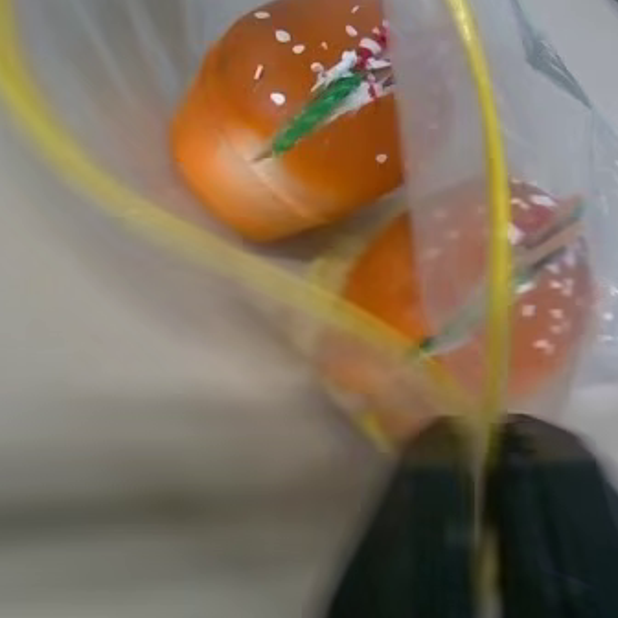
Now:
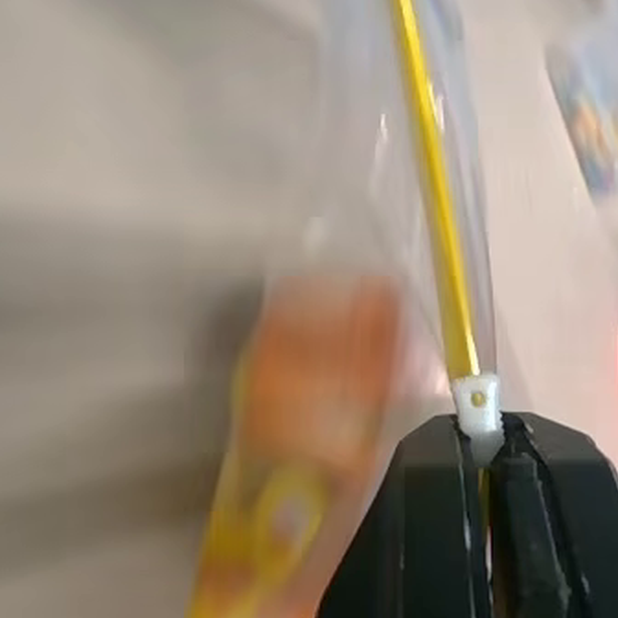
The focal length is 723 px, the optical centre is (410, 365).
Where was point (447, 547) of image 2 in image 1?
on the gripper
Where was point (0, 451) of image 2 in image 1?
out of view
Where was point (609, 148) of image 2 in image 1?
out of view
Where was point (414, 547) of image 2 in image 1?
on the gripper
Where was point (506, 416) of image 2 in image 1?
on the gripper
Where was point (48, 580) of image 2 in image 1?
out of view
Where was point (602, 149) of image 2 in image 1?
out of view
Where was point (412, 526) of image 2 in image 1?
on the gripper
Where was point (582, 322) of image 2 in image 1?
out of view
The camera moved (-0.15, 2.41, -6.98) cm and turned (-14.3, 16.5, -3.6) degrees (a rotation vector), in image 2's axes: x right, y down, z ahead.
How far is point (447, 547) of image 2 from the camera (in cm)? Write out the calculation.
In image 1: it moves with the camera, so can't triangulate
Depth by eye ≈ 6.7 cm
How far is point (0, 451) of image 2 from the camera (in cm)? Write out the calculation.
In image 1: out of view, so can't triangulate
Depth by eye ≈ 13.8 cm
